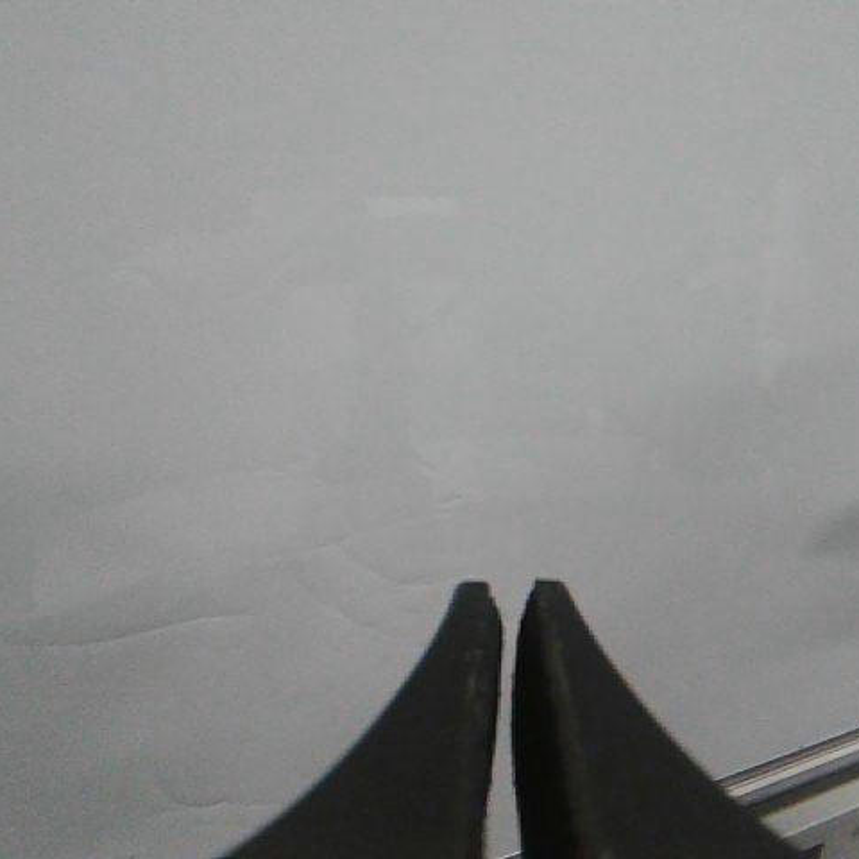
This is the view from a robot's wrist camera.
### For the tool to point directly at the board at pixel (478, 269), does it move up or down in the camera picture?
up

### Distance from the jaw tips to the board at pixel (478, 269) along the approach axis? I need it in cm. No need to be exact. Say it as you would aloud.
twelve centimetres

